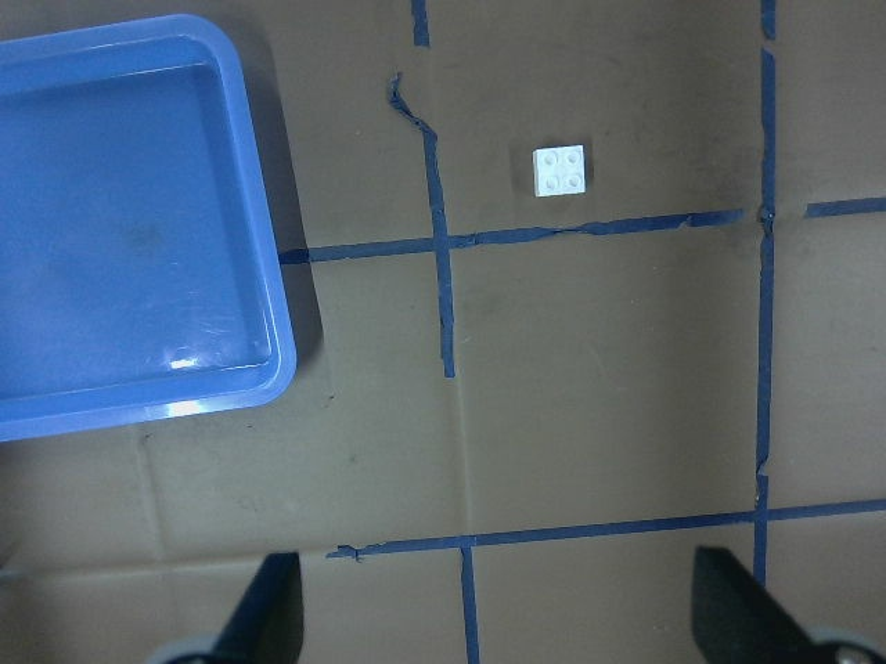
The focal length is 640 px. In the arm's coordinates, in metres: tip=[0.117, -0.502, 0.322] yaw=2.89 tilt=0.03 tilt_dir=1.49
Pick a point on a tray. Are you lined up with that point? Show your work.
Tray: at (140, 412)
Where the gripper would land: (460, 346)
Offset right in the image ~ -0.234 m
Offset up in the image ~ -0.039 m
Image right, in the arm's axes = (cos(yaw), sin(yaw)) = (cos(2.89), sin(2.89)) = (-0.969, 0.249)
Image up, in the arm's axes = (-sin(yaw), cos(yaw)) = (-0.249, -0.969)
Move = offset right * image right + offset up * image up = -0.234 * (-0.969, 0.249) + (-0.039) * (-0.249, -0.969) = (0.236, -0.020) m
Target = tip + move = (0.117, -0.502) + (0.236, -0.020) = (0.353, -0.522) m
Distance to move = sqrt(0.236**2 + (-0.020)**2) = 0.237 m
Lined up (within 0.02 m)? 0.237 >= 0.02, so no
